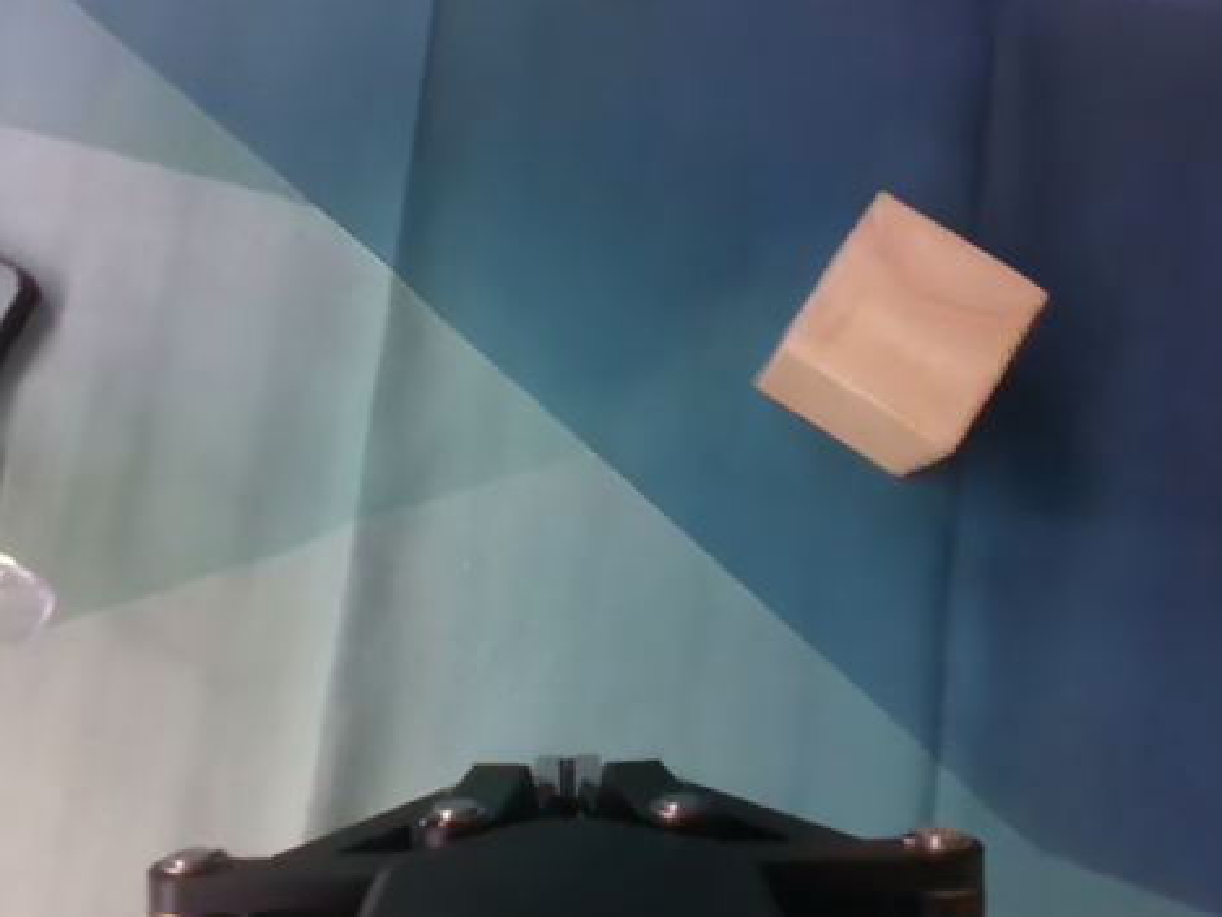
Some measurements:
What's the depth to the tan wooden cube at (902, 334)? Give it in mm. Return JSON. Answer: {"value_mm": 359}
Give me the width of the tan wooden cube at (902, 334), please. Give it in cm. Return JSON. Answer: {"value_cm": 6.2}
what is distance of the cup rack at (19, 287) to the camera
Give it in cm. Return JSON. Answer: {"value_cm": 40.8}
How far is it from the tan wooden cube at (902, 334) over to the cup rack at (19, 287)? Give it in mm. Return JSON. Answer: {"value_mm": 297}
